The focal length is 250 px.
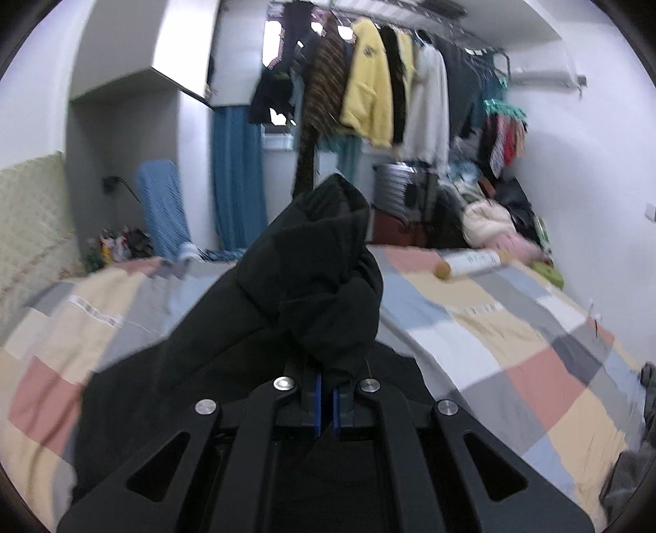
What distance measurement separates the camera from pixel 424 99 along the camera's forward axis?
1062mm

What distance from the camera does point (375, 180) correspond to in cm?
205.1

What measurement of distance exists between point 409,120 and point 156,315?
1.460 m

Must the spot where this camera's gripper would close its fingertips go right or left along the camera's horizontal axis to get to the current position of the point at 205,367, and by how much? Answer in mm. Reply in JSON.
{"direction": "left", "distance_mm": 63}

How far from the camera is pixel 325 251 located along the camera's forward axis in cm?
10.5

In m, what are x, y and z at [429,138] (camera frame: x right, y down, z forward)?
(0.547, -0.681, 1.100)

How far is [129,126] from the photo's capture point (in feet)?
2.666

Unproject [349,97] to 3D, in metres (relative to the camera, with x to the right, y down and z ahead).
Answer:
(0.112, -0.743, 0.904)

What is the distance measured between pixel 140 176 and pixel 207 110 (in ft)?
3.268

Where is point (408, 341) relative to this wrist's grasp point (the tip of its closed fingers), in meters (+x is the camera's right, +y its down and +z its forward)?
(0.170, 0.110, 0.344)

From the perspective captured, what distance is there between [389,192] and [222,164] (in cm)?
129.9

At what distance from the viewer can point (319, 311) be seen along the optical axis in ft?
0.323

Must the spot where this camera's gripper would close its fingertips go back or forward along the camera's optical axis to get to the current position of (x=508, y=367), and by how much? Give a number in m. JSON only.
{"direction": "forward", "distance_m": 0.264}

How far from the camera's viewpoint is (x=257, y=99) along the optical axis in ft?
4.112

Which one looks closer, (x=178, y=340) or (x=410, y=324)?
(x=178, y=340)

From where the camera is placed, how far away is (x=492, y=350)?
445 mm

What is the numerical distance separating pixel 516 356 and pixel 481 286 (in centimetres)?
32.1

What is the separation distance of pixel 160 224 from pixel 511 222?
2.033 m

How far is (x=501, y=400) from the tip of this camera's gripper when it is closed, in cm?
42.6

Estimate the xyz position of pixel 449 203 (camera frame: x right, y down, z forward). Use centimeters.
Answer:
(93.0, -49.0, 166.2)

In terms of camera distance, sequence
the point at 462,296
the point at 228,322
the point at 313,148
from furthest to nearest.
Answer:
1. the point at 313,148
2. the point at 462,296
3. the point at 228,322

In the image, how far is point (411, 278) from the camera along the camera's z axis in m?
0.722

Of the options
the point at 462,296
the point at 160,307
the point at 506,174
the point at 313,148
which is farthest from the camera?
the point at 506,174

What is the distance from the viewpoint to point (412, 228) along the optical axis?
1753mm

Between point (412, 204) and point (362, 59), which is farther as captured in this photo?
point (412, 204)

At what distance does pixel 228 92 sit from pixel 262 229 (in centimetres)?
114.6

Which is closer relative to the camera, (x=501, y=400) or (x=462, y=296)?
(x=501, y=400)
